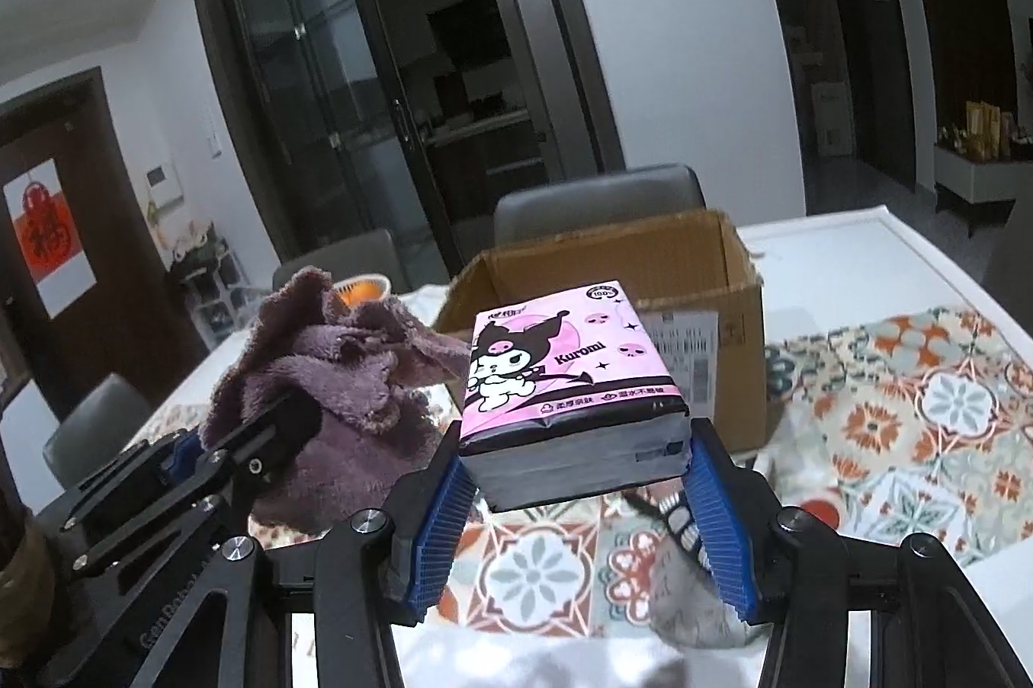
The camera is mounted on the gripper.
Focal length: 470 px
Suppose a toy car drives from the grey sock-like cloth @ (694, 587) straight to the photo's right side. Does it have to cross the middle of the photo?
no
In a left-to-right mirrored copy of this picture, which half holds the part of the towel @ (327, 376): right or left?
right
